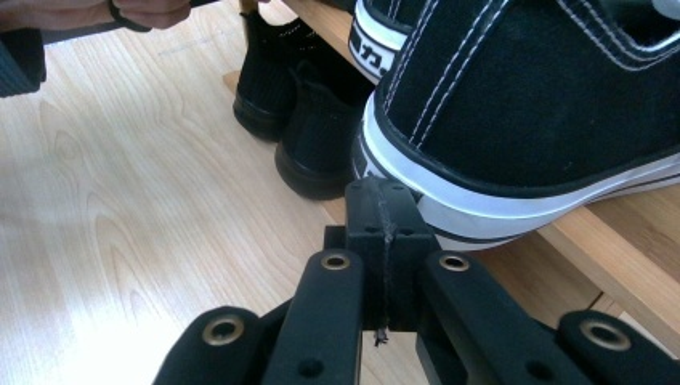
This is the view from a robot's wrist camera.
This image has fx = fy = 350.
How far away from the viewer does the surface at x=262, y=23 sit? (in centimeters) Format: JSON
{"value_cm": 30.3}
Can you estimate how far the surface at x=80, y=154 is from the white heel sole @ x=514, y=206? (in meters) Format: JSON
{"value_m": 0.411}
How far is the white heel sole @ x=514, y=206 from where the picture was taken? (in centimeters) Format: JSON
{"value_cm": 12.8}
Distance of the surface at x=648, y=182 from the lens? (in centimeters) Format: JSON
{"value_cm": 14.6}
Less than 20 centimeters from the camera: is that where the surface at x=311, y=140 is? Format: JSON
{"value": false}
